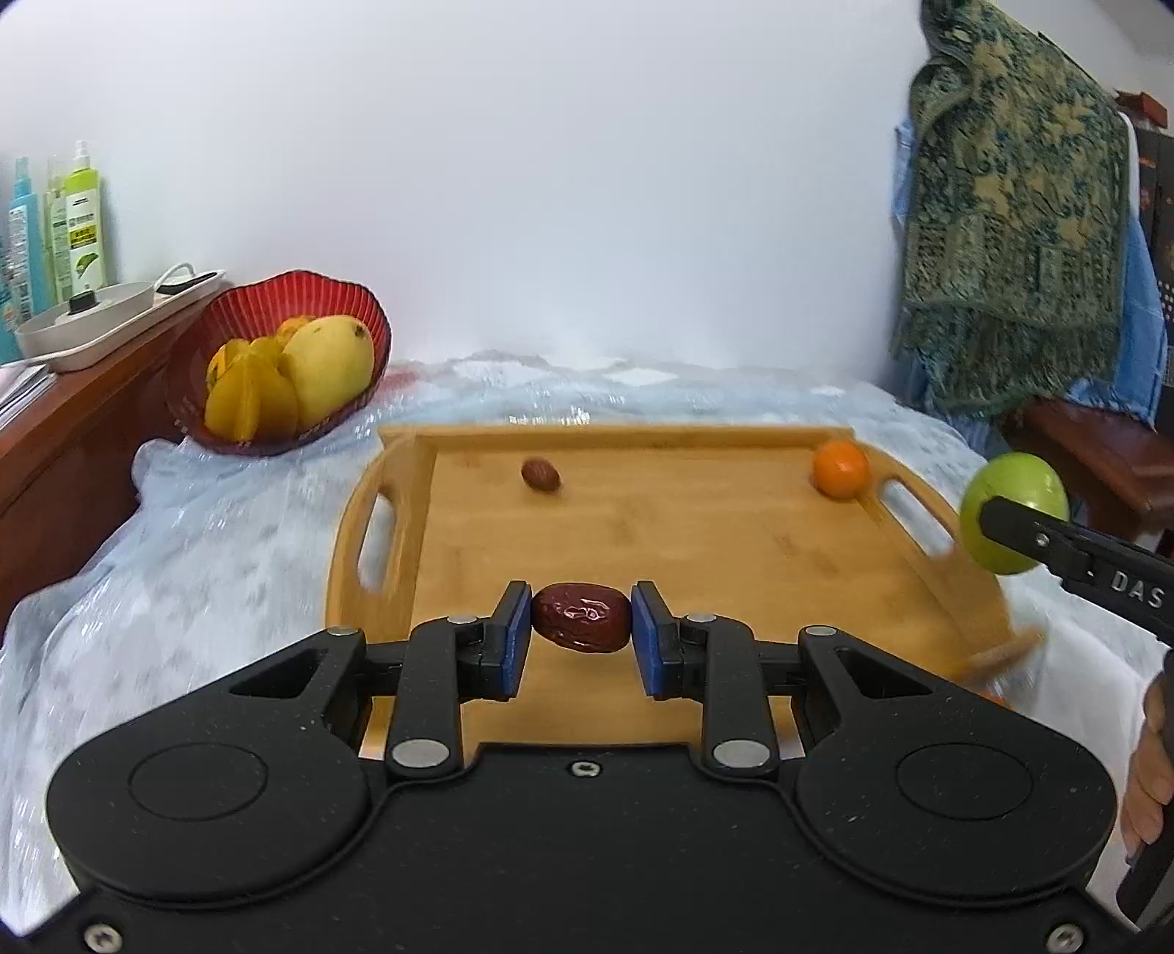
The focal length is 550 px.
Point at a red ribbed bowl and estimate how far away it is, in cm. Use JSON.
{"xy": [250, 310], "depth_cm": 46.6}
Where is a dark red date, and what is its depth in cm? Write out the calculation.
Position in the image: (588, 617)
Edge pixels: (581, 583), (581, 651)
Apparent size = 651 - 583 = 68 px
Physical size ~ 1.9 cm
Depth = focal length * physical size / apparent size = 550 * 1.9 / 68 = 15.4 cm
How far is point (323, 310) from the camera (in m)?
0.492
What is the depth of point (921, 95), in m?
0.536
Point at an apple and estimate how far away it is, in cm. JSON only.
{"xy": [1021, 478], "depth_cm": 18.8}
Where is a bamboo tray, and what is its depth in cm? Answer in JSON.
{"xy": [715, 514], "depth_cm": 34.2}
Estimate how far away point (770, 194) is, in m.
0.627
